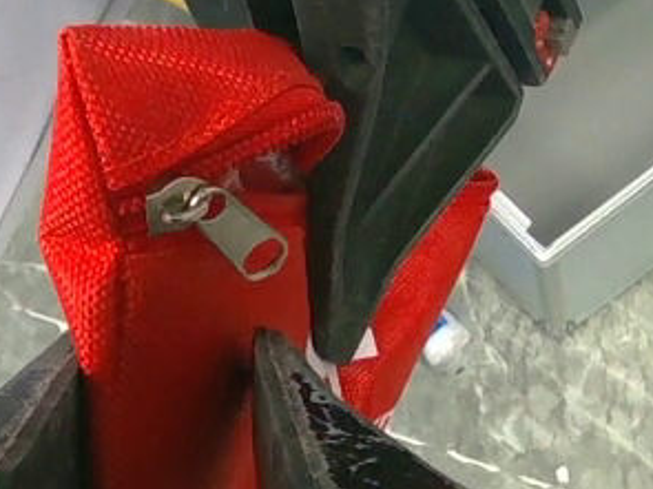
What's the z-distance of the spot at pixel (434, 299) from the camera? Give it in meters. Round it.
0.24 m

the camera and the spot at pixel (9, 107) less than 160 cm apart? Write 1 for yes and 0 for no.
1

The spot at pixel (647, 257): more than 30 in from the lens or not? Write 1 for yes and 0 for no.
0

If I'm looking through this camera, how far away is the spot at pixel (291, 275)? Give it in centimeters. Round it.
17 cm

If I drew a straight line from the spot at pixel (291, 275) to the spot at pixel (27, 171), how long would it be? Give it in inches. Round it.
24 in

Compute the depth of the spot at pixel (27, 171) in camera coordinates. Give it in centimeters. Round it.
72 cm

